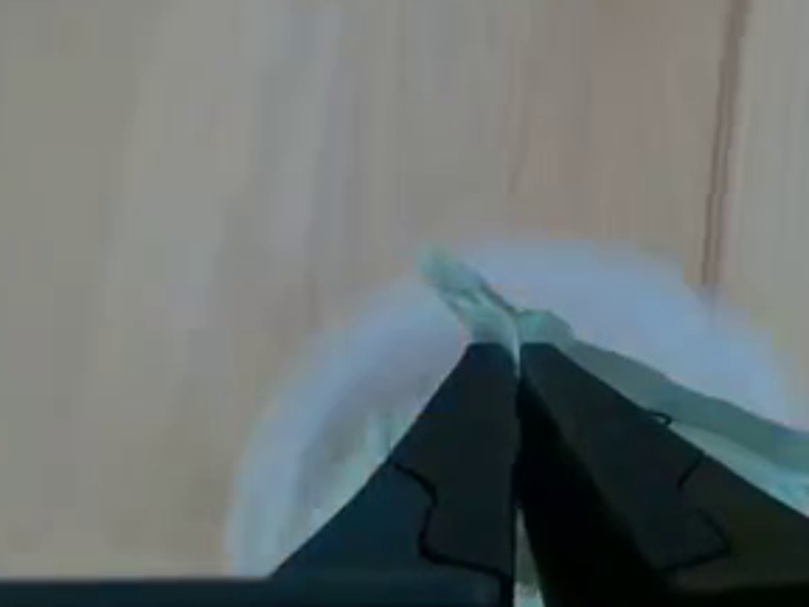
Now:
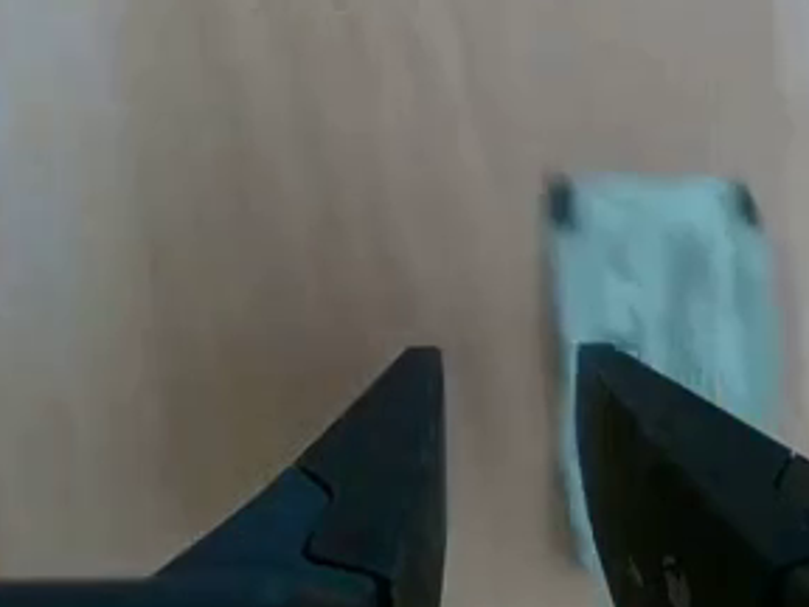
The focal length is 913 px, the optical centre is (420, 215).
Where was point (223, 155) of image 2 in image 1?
out of view
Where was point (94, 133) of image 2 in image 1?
out of view
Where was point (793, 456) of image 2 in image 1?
on the gripper
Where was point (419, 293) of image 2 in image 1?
out of view
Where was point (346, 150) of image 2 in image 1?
out of view
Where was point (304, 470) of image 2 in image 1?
on the gripper
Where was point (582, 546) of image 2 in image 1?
out of view
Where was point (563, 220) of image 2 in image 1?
out of view
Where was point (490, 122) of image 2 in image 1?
out of view
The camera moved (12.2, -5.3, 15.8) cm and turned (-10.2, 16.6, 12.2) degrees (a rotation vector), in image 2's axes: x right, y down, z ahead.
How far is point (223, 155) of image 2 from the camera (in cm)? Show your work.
Same point in image 1: out of view, so can't triangulate
Depth ≈ 11.4 cm
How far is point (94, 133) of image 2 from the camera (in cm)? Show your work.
Same point in image 1: out of view, so can't triangulate
Depth ≈ 10.9 cm
